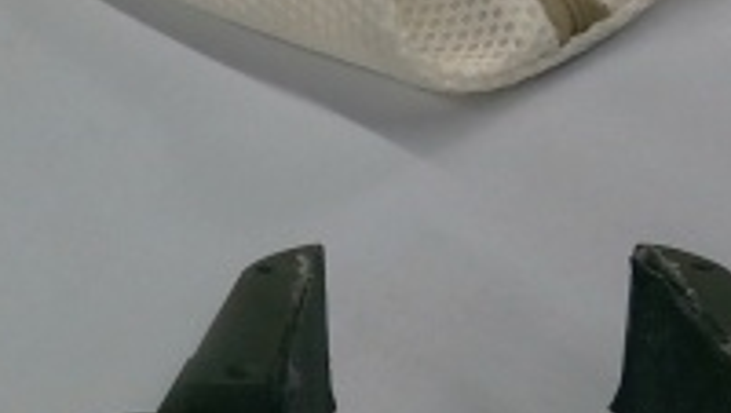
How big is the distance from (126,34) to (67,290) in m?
0.084

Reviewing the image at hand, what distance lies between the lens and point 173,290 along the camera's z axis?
0.180 metres

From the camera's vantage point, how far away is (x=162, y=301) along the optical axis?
17.8 centimetres

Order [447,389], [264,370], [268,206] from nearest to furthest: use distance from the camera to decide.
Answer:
[264,370] < [447,389] < [268,206]

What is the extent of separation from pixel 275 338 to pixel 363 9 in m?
0.112

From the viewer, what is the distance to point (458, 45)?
0.617 ft

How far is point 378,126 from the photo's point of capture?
19.5cm

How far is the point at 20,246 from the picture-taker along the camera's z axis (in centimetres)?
19.8

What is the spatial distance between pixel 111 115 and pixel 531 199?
11.4cm

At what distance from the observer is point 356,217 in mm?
180

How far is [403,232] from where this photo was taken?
175 mm

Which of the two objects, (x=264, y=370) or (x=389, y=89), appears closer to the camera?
(x=264, y=370)

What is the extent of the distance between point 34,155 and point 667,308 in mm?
178

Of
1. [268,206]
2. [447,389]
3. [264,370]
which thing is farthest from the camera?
[268,206]

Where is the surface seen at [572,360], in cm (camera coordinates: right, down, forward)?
(4.0, 3.0, 14.9)

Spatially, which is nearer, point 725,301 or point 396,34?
point 725,301

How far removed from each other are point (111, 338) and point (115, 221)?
1.27 inches

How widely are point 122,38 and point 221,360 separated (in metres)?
0.180

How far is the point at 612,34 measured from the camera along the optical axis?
194mm

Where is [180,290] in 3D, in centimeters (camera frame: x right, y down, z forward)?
(-4.0, 1.9, 17.9)

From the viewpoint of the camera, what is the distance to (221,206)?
19.1cm

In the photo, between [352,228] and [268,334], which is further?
[352,228]

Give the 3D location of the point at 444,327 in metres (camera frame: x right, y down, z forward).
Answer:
(0.016, 0.024, 0.159)
